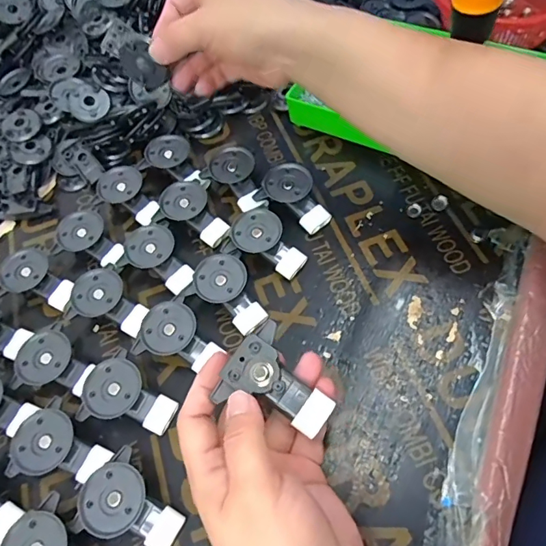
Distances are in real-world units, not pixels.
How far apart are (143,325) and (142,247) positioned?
0.247ft

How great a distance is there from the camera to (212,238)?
415 mm

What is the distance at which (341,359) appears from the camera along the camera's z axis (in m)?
0.355

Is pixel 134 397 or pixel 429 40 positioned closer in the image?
pixel 429 40

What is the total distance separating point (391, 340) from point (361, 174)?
0.171m

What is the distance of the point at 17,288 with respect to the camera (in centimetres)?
39.1

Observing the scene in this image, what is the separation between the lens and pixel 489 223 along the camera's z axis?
0.396m

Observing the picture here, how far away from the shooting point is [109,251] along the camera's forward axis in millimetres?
414

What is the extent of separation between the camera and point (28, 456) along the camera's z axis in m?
0.318

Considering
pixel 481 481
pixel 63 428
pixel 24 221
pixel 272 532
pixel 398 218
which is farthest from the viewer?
pixel 24 221

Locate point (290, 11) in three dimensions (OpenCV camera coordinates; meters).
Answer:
(0.012, -0.175, 0.306)

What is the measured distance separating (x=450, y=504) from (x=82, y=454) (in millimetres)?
256

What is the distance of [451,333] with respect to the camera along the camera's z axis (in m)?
0.355

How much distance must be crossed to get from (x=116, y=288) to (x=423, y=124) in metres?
0.270

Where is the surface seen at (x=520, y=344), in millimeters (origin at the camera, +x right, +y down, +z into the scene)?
(181, 53, 334)

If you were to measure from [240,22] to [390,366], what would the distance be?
0.886 feet

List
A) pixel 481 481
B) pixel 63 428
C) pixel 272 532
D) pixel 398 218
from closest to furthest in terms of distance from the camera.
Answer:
pixel 272 532, pixel 481 481, pixel 63 428, pixel 398 218

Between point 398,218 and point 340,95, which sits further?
point 398,218

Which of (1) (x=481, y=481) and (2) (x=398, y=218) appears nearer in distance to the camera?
(1) (x=481, y=481)

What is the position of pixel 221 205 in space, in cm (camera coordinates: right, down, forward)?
(-5.1, -6.7, 45.0)

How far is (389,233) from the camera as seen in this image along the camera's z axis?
405 millimetres

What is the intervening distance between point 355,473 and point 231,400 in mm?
116

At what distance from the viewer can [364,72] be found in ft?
1.017
